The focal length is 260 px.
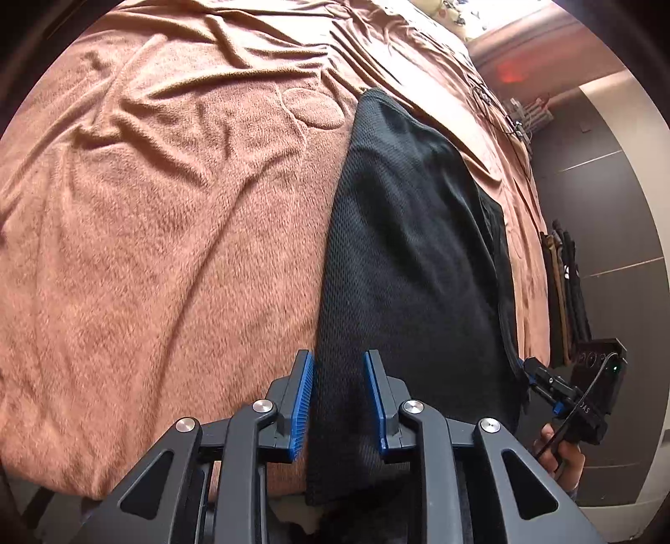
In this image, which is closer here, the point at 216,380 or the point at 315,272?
the point at 216,380

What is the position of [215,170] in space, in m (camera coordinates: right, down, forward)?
(-0.062, -0.062, 0.113)

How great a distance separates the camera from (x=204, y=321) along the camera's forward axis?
9.9 cm

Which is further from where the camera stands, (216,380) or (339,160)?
(339,160)

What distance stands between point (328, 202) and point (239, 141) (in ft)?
0.219

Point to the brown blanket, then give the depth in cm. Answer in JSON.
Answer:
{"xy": [168, 234], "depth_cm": 9.6}

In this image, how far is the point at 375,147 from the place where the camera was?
6.63 inches

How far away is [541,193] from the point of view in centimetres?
115.7

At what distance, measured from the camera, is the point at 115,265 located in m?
0.080

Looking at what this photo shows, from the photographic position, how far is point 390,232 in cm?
15.9

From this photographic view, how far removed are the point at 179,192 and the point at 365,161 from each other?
12.0 centimetres

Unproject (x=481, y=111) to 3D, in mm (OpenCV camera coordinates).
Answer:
(357, -436, 439)

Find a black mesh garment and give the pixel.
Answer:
(411, 267)

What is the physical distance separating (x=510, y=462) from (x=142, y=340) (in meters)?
0.137

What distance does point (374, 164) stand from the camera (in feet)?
0.533

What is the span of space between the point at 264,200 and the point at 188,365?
3.52 inches

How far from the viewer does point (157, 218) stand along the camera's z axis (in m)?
0.093

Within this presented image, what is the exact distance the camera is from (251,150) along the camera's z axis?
128mm
